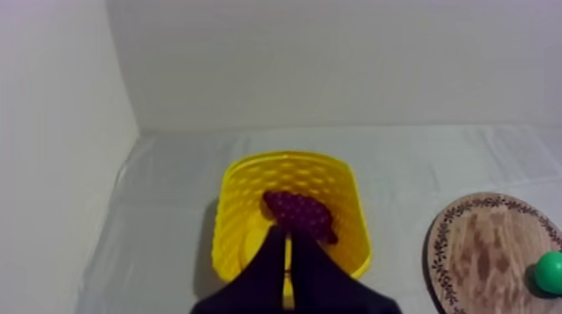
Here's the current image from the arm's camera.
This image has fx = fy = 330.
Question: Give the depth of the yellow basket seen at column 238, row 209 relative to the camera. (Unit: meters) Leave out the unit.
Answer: 0.489

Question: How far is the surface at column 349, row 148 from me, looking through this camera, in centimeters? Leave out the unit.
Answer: 65.8

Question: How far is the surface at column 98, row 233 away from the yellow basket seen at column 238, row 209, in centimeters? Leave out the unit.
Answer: 27.8

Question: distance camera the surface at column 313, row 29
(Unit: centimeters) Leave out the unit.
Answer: 58.9

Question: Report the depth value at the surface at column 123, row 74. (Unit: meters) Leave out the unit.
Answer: 0.637

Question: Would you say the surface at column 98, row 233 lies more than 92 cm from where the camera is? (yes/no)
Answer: No

